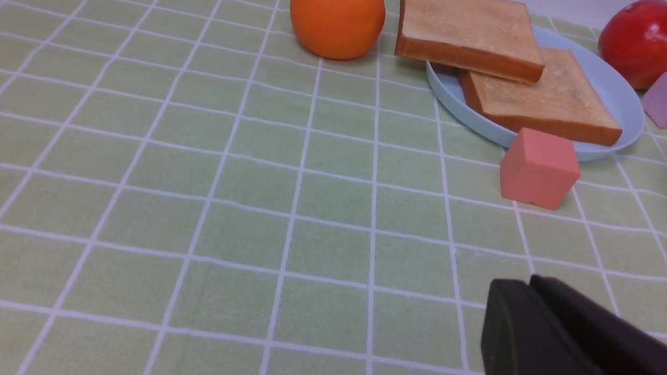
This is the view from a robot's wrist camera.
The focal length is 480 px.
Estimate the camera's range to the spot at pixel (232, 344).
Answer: 0.220 meters
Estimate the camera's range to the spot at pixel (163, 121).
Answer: 0.314 meters
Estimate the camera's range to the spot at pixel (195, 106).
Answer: 0.330 meters
